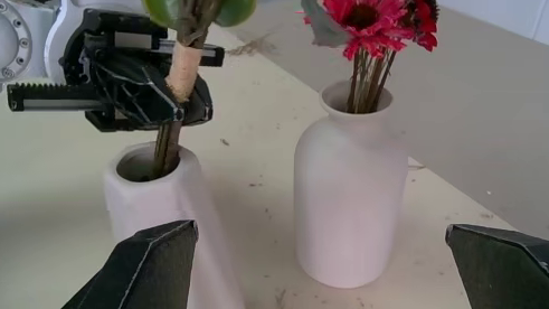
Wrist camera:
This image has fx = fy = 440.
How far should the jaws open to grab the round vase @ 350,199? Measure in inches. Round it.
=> approx. 3 inches
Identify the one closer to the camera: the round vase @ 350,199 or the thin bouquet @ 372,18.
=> the thin bouquet
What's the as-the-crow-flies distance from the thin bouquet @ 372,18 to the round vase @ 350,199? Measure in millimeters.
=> approx. 107 millimeters
